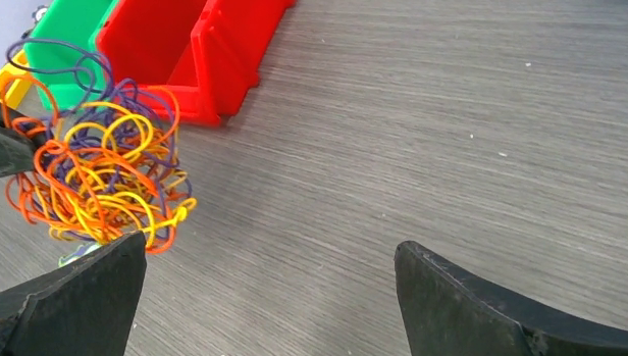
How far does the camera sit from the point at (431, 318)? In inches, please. Somewhere near 4.6 inches.
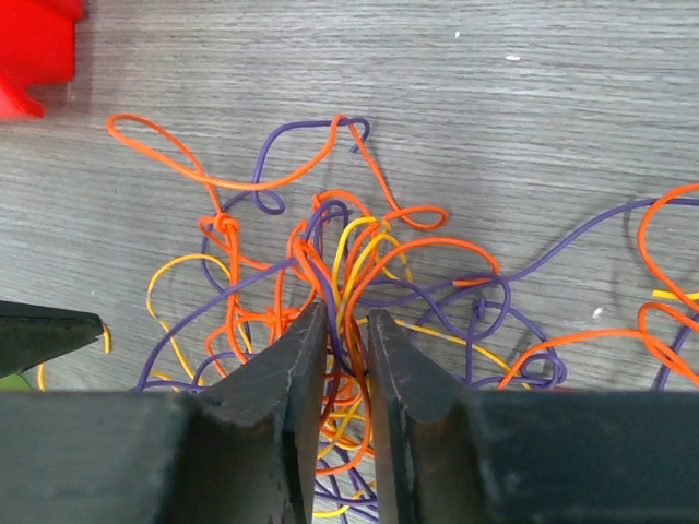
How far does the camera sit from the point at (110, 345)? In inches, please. Somewhere near 8.9 inches.
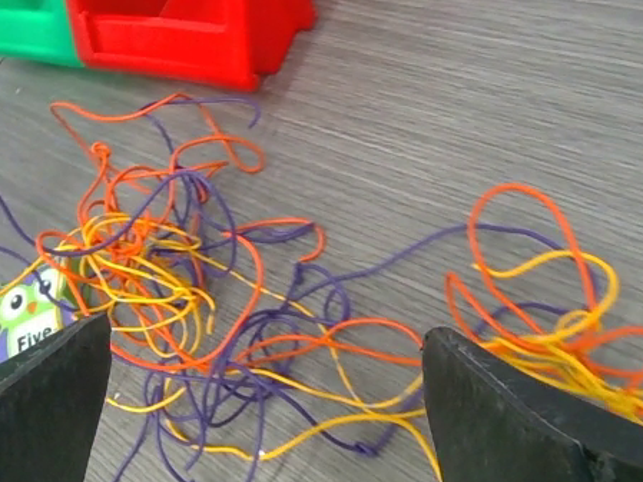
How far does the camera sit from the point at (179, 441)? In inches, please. Somewhere near 10.2 inches.
